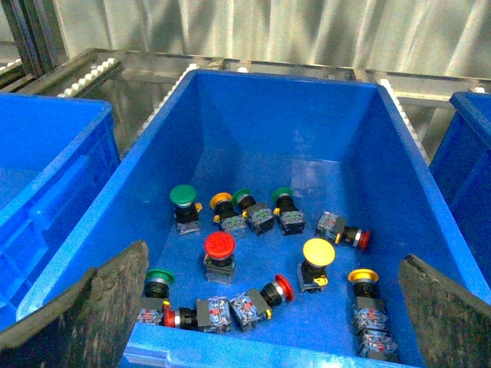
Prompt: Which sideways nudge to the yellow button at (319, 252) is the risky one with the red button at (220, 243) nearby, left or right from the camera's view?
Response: left

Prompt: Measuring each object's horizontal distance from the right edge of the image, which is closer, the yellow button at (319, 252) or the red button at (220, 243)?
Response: the yellow button

